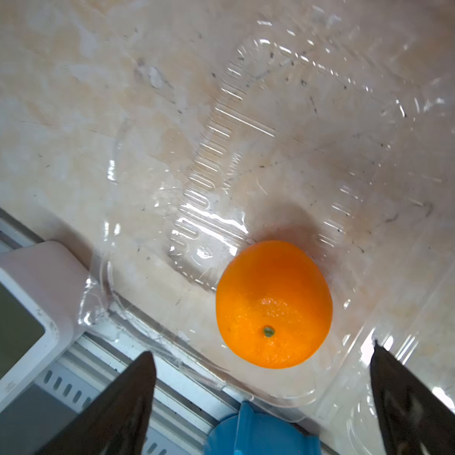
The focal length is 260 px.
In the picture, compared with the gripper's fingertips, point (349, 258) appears higher.
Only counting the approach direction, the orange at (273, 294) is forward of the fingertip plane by 5.2 cm.
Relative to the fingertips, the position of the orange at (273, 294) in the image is higher.
